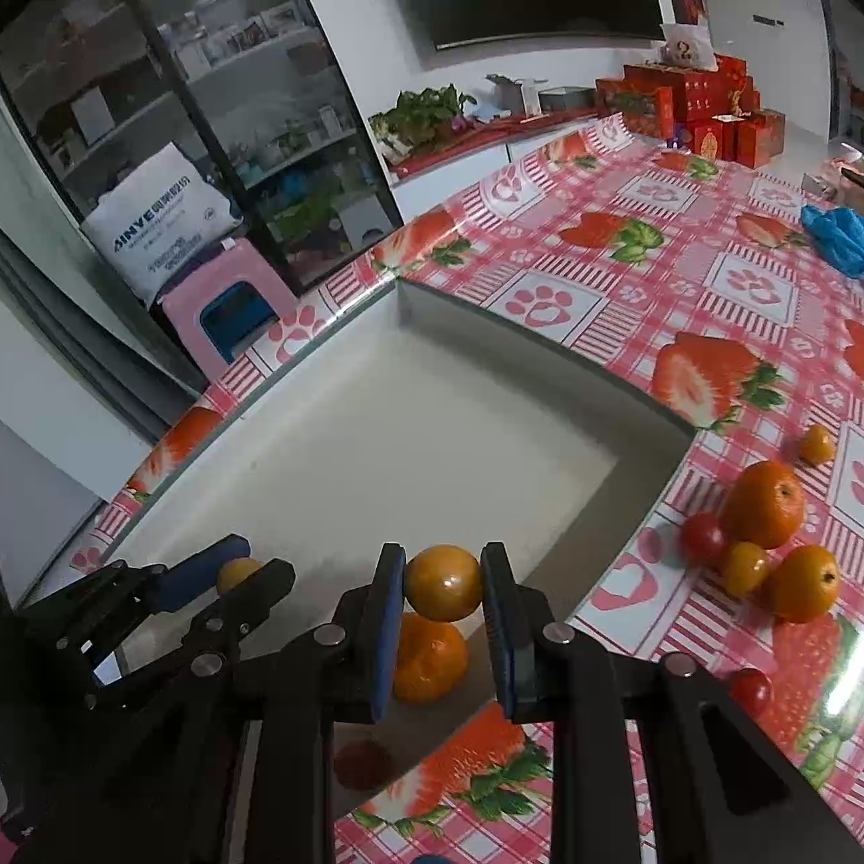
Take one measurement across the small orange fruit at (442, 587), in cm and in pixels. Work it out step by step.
Real size ≈ 2.2 cm
Endpoints: (442, 544), (442, 623)
Size in the image = 623 - 544 = 79 px
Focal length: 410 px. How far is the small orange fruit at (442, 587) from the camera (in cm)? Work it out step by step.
Depth = focal length × real size / size in the image = 410 × 2.2 / 79 = 11.4 cm
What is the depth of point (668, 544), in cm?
16.1
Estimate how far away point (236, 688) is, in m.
0.062
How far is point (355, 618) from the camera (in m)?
0.085
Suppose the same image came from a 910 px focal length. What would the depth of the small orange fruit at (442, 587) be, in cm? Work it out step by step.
Depth = focal length × real size / size in the image = 910 × 2.2 / 79 = 25.3 cm
